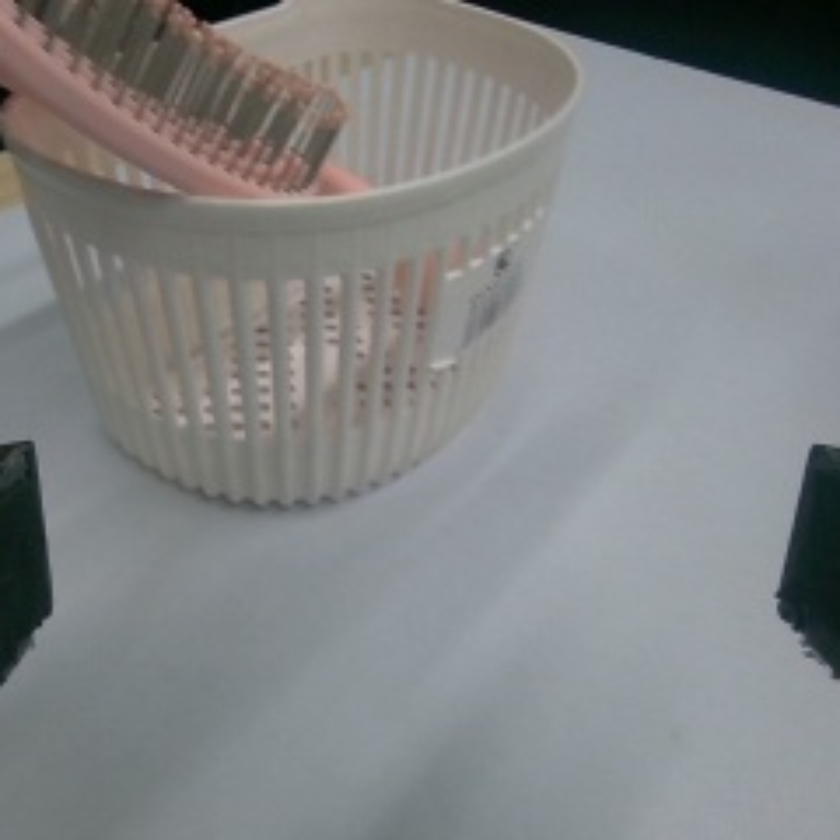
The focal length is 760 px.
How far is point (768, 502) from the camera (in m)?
0.234
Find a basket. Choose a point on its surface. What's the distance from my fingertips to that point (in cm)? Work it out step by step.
Where the fingertips would meet: at (411, 470), depth ≈ 11.4 cm
Basket: at (306, 330), depth ≈ 17.4 cm
Forward = object depth − fingertip depth = 17.4 − 11.4 = 6.0 cm
Right of the fingertips ≈ -1.9 cm
Down from the fingertips ≈ -2.8 cm
Straight-line distance = √(forward² + right² + down²) = √(6.0² + (-1.9)² + (-2.8)²) = 6.9 cm
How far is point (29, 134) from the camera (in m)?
0.178
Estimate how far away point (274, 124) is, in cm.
16.2
